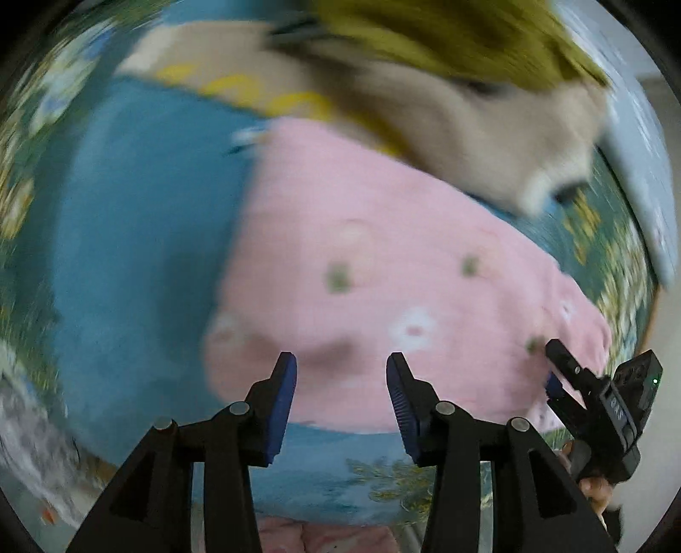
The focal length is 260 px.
| straight-line distance the spot at column 416, row 399 to the teal bedspread at column 127, row 255 | 25.9 centimeters |
| closer to camera (the spot at column 497, row 126 vs the spot at column 500, row 346) | the spot at column 497, row 126 |
| camera range to the teal bedspread at column 127, row 255 | 18.4 centimeters |
| the spot at column 410, row 328 z-depth | 17.7 centimeters |
| the spot at column 409, row 318 distance from lens | 17.5 centimeters |
| nearest pick (the spot at column 458, row 126, the spot at column 416, row 399) | the spot at column 416, row 399 |
